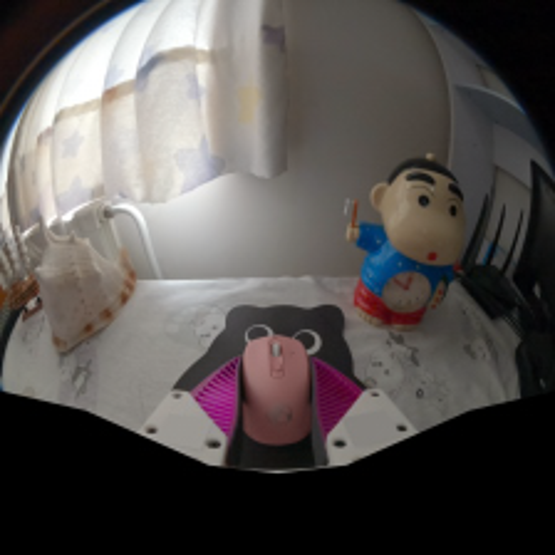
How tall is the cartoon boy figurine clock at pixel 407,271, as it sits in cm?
20.8 cm.
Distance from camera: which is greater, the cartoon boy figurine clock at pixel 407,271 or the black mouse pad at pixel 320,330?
The black mouse pad.
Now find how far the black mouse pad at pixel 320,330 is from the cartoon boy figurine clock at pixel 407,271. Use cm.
12.9 cm.
